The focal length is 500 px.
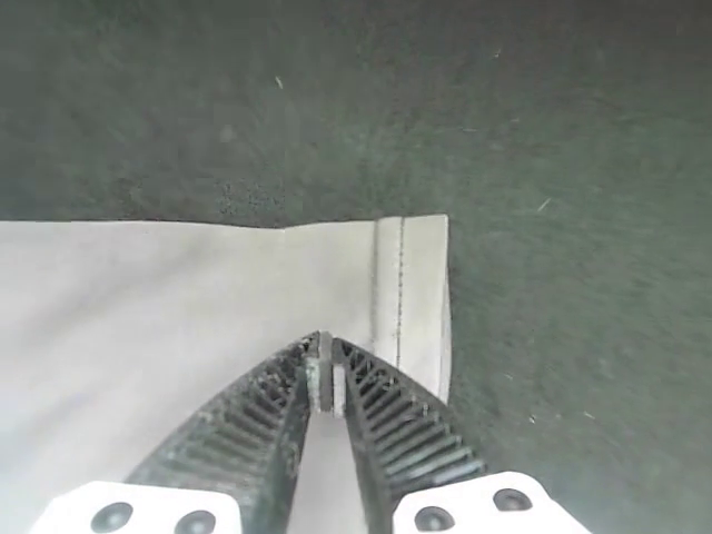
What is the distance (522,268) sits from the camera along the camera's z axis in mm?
165

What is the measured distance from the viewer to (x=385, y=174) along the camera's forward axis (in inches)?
6.50

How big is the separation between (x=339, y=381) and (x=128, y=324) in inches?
3.01

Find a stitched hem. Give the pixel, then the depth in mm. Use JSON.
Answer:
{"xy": [413, 289], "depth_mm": 155}

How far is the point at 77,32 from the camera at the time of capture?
0.173m

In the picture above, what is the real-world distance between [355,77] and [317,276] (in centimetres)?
6.7

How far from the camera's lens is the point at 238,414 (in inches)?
3.83

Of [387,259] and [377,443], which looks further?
[387,259]

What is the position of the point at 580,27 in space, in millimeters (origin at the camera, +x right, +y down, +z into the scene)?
(75, -76, 167)

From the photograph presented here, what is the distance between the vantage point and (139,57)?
0.172m

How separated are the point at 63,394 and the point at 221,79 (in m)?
0.111

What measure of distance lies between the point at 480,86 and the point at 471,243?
51 mm

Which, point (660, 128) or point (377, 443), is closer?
point (377, 443)

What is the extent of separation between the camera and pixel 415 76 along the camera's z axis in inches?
6.50

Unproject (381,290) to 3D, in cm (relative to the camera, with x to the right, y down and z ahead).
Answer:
(0.9, 1.0, 15.5)

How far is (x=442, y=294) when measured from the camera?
15.7 centimetres

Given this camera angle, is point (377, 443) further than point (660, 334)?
No

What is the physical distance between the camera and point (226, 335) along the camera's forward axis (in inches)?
6.04
